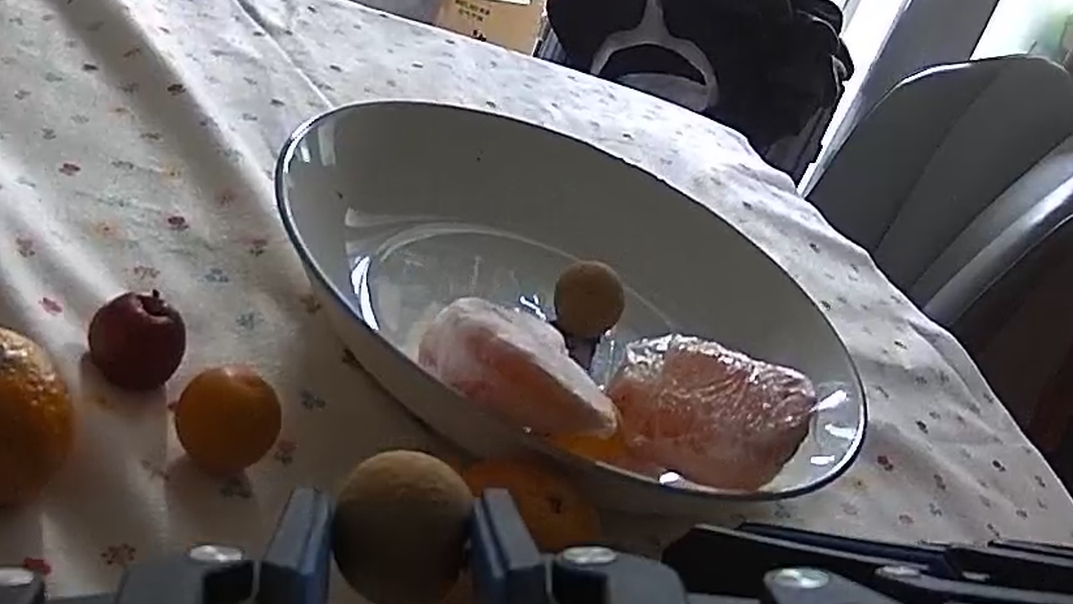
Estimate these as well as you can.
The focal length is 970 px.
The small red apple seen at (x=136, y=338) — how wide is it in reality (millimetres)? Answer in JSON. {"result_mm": 25}
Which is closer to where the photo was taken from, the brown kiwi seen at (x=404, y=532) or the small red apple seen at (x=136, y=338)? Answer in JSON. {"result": "brown kiwi"}
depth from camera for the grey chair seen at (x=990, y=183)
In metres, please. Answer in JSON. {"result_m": 0.979}
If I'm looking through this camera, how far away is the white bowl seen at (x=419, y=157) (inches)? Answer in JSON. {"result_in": 14.1}
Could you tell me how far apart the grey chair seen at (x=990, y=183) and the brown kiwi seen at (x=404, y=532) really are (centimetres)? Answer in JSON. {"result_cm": 109.8}
